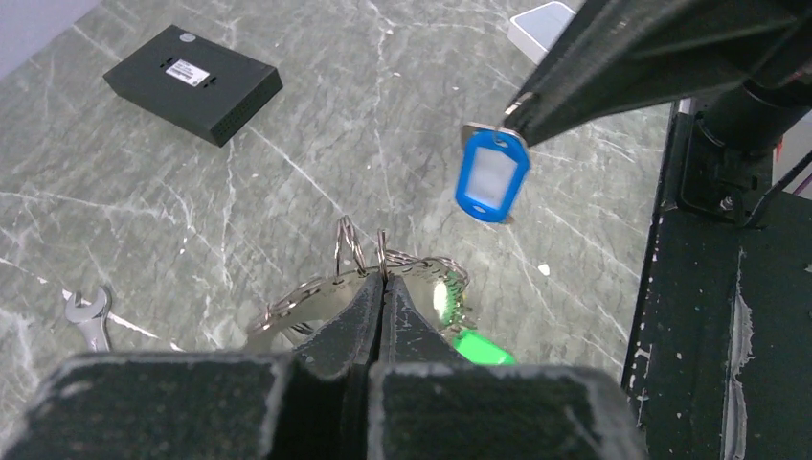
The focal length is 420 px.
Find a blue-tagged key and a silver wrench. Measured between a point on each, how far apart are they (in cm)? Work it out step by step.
Blue-tagged key: pixel (494, 148), depth ≈ 13.2 cm
Silver wrench: pixel (85, 315), depth ≈ 32.3 cm
Offset across the image ≈ 29.6 cm
Depth offset = 32.3 - 13.2 = 19.1 cm
Total distance = √(offset across the image² + depth offset²) = √(29.6² + 19.1²) = 35.2 cm
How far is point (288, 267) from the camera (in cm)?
34.3
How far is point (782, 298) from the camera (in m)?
0.309
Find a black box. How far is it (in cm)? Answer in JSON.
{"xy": [201, 85], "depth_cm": 41.9}
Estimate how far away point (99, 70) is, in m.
0.475
